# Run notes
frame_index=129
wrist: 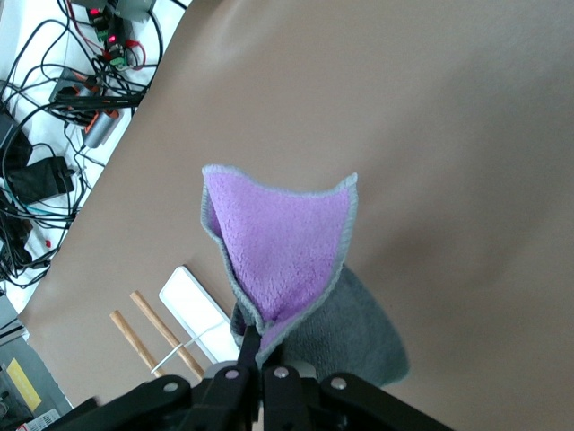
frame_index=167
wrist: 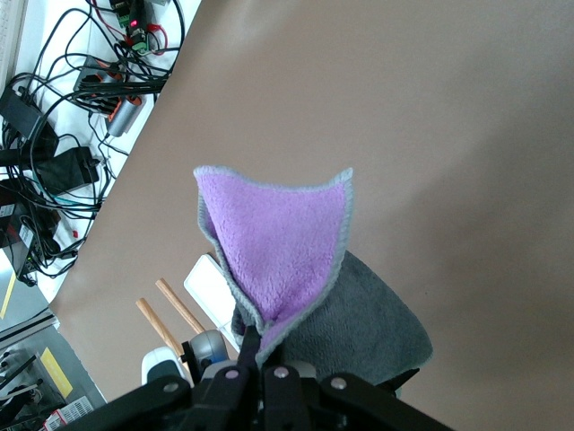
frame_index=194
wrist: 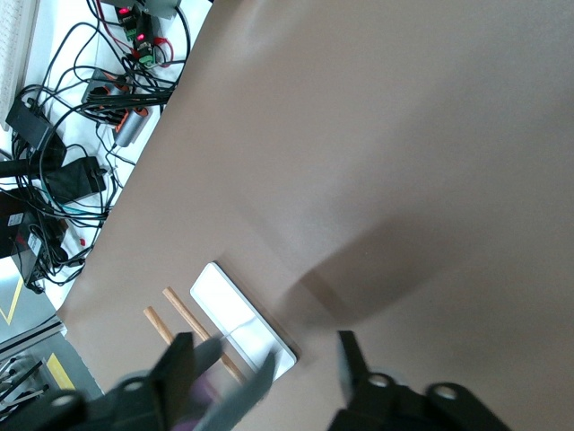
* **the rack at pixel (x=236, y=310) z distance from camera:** 0.634 m.
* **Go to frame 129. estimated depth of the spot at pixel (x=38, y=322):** 0.971 m.
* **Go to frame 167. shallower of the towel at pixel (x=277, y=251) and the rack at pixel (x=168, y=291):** The towel.
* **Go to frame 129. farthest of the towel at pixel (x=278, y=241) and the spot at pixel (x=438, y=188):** The spot at pixel (x=438, y=188).
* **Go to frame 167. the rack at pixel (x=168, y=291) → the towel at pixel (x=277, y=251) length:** 0.492 m.
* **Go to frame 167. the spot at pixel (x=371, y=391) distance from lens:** 0.105 m.
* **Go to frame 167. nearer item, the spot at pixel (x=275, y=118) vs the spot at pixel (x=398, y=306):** The spot at pixel (x=398, y=306).
